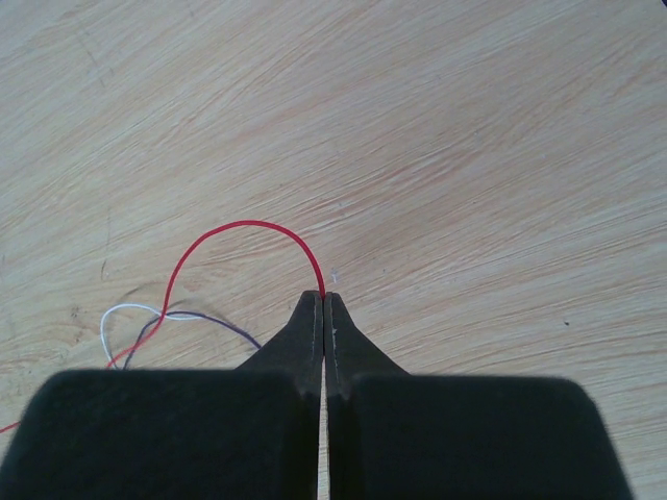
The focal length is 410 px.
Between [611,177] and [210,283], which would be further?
[210,283]

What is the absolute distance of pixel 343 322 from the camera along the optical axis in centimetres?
11.0

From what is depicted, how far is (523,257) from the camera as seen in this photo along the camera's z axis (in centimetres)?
22.8

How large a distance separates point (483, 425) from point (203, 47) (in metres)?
0.359

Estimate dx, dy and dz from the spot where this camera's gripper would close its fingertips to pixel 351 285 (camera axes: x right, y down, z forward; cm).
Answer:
(1.5, 0.3, 10.9)

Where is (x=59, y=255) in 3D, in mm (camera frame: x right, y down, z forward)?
(-231, 3, 339)

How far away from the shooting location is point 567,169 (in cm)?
22.8

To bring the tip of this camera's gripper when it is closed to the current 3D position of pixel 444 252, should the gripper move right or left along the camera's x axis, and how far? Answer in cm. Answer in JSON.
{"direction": "right", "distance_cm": 7.0}

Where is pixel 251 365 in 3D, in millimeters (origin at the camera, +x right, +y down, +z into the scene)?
(-17, 23, 83)

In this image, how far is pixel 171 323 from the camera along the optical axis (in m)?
0.295

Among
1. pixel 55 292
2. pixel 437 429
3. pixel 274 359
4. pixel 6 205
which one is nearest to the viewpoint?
pixel 437 429

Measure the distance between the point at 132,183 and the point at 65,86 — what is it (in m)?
0.132

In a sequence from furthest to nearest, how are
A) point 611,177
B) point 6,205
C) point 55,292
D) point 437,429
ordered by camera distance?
point 6,205 → point 55,292 → point 611,177 → point 437,429

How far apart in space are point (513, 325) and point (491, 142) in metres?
0.108

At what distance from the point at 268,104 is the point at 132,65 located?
142mm

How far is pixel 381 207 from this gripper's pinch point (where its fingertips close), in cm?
12.4

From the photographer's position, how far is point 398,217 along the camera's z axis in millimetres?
254

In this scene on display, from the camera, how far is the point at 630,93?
0.732ft

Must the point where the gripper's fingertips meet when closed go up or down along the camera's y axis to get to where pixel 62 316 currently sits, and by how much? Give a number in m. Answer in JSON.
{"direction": "down", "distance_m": 0.034}

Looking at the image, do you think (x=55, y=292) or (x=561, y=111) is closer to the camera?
(x=561, y=111)

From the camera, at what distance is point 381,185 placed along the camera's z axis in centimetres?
26.0

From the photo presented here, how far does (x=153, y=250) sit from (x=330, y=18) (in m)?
0.214

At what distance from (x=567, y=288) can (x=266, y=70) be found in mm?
247

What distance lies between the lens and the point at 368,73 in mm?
274

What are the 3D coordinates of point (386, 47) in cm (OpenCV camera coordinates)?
(3.4, -13.8, 27.3)

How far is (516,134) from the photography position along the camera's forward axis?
23.9 cm

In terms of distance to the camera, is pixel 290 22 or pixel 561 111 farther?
pixel 290 22
